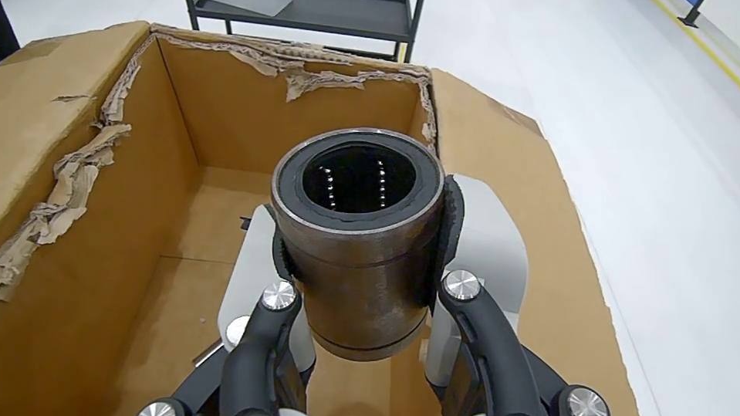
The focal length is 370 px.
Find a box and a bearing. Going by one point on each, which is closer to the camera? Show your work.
Box: at (59, 262), depth ≈ 21.0 cm
Bearing: at (355, 280), depth ≈ 10.0 cm
Compare the depths: 10.0 < 21.0
Closer: bearing
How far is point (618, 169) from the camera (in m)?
1.598
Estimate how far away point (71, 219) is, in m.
0.202
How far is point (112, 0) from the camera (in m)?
1.779
